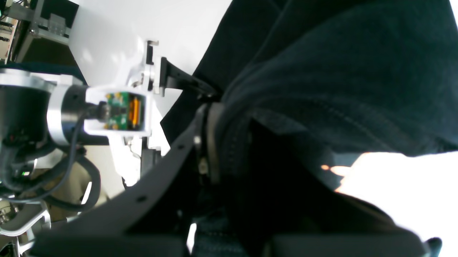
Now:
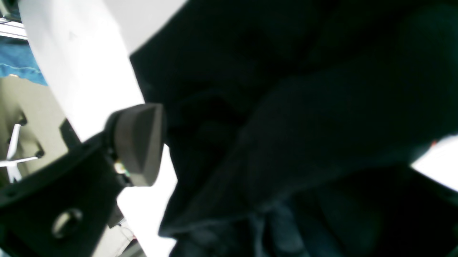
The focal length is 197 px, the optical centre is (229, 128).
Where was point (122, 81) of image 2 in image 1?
[153, 116]
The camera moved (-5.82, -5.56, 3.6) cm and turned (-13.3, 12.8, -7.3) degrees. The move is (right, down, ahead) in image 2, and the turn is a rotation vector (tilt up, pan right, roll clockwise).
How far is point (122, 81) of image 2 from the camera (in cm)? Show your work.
In image 1: (153, 116)
Lens distortion: small
Without the rotation = (153, 116) rotated by (13.3, -12.8, 7.3) degrees = (97, 49)
Shift in y = 49 - 81 = -32 px
Pixels from centre = 49 - 128 = -79 px
Depth = (focal length * move down - pixels from centre * move ahead) / shift = (197 * (-5.56) - (-79) * 3.6) / (-32) = (-1095.32 - (-284.4)) / (-32) = -810.92 / (-32) = 25.3 cm
